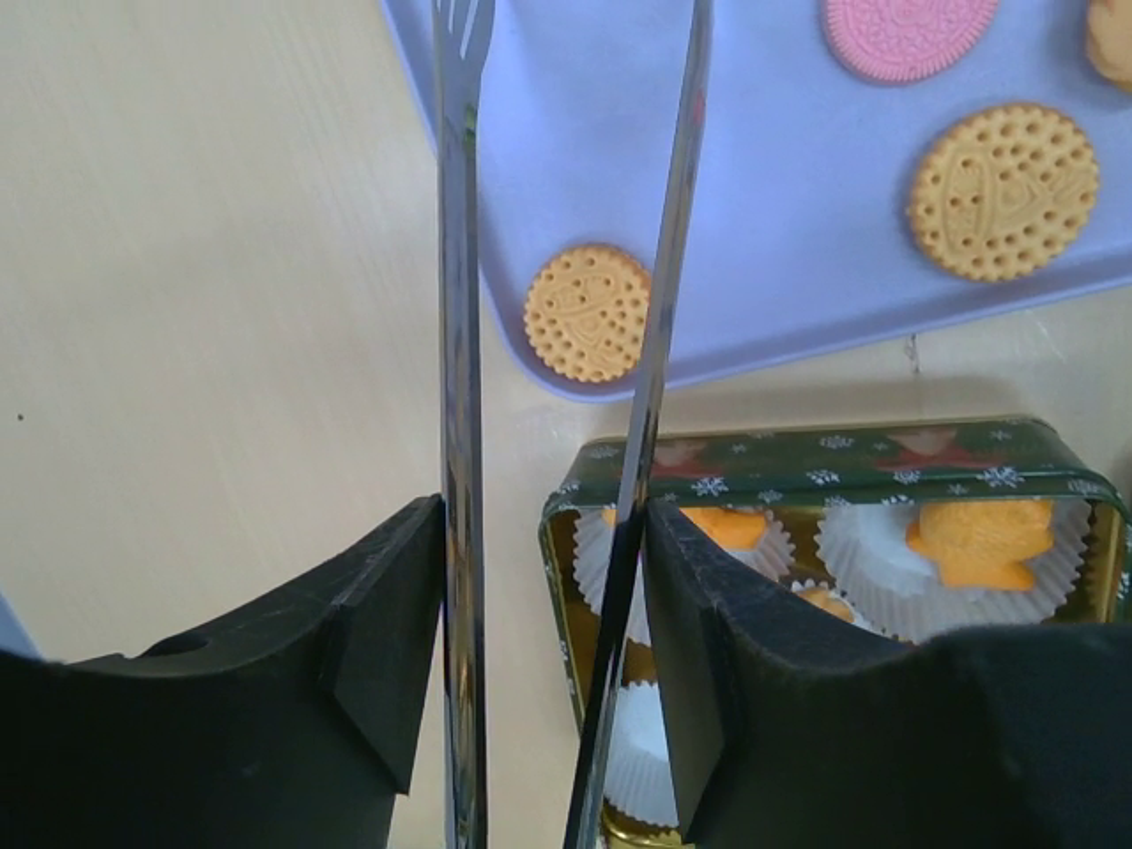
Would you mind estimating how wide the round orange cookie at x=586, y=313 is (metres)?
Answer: 0.042 metres
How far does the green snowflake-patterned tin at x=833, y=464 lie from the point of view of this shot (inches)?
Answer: 8.5 inches
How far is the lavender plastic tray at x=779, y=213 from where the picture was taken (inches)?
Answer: 8.7 inches
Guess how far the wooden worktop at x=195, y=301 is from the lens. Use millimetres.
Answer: 295 millimetres
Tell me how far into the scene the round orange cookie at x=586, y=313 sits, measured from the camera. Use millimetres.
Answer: 239 millimetres
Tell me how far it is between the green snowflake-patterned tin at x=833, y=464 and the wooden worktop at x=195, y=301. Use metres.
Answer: 0.265 metres
